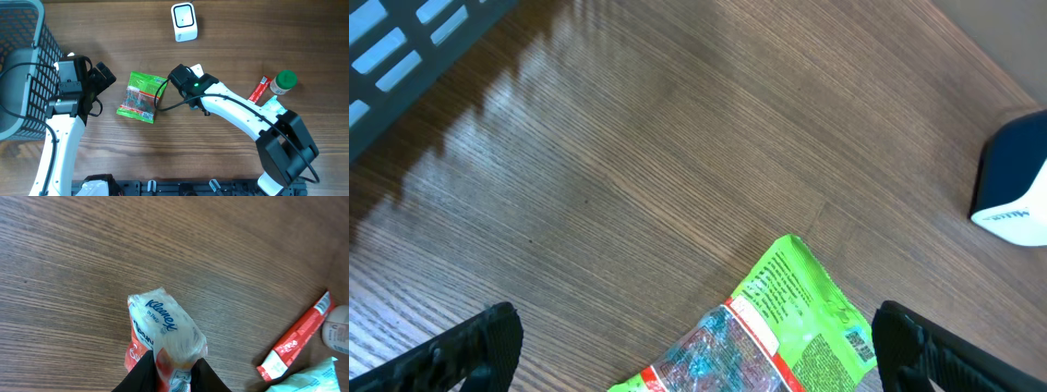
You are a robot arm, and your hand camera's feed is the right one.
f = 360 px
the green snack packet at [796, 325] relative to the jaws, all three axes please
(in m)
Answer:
right by 0.074 m, down by 0.131 m, forward by 0.125 m
